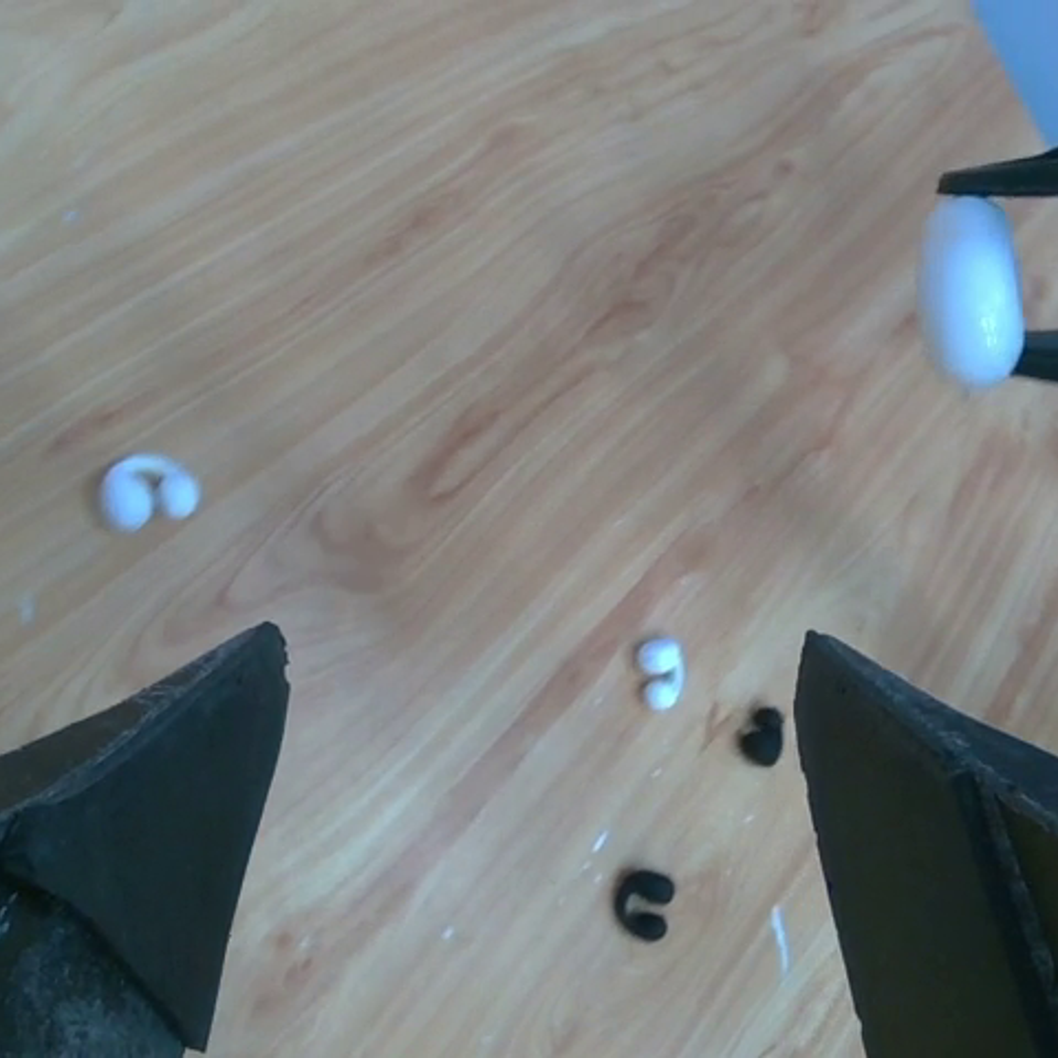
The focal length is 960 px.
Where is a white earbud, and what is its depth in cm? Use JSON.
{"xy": [142, 483], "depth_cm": 29.3}
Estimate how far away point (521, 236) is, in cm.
39.9
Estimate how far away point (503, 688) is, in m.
0.36
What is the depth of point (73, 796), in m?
0.08
